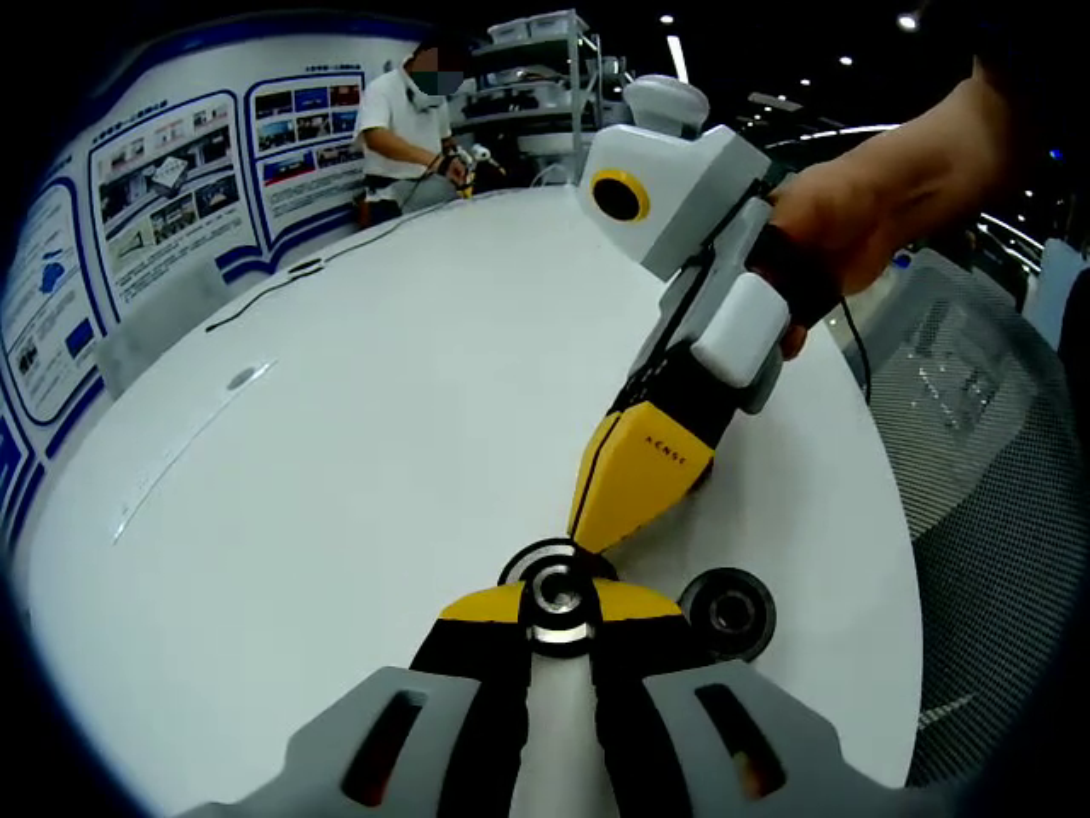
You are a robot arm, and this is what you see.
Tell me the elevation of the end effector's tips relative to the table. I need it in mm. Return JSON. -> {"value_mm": 25}
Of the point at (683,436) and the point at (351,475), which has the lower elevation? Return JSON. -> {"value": "point at (351,475)"}
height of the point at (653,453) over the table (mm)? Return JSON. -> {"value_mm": 71}
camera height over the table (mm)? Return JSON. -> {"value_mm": 146}
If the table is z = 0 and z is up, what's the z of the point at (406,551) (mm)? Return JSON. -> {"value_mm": 0}
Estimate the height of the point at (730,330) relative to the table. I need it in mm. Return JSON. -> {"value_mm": 102}
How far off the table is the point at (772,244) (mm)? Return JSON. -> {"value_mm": 122}
